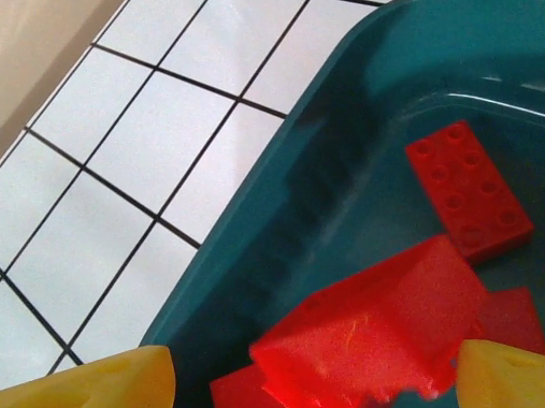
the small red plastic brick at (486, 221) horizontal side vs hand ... right
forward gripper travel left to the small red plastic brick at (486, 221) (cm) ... 9
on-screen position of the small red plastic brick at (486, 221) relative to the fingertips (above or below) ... above
